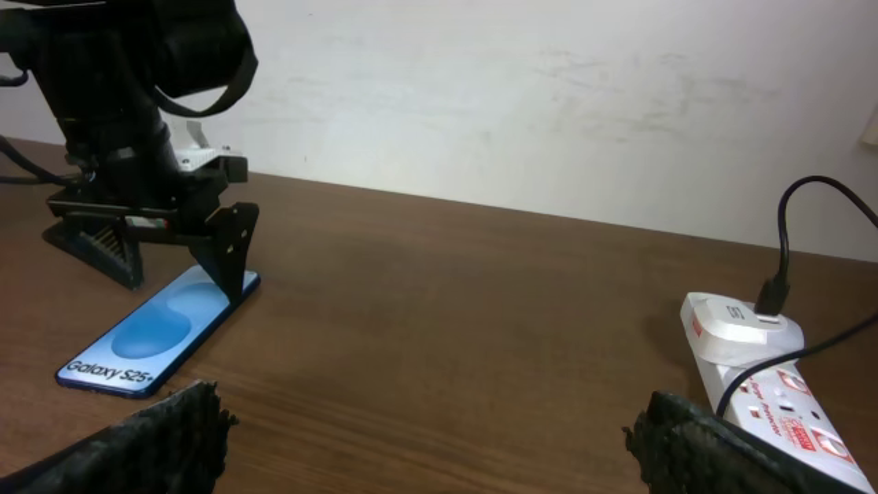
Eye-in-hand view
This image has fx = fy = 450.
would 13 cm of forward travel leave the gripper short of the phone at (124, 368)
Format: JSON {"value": true}
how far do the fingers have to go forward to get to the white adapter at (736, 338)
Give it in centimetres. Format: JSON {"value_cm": 19.1}
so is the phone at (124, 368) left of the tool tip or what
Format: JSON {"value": true}
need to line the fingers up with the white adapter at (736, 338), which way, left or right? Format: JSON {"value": "right"}
